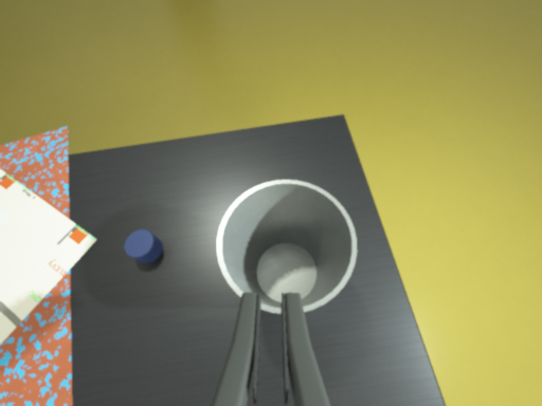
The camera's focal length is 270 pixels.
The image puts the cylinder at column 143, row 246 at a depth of 26.2 cm.
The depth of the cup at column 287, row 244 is 27.4 cm.
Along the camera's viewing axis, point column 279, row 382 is 22.6 cm out.
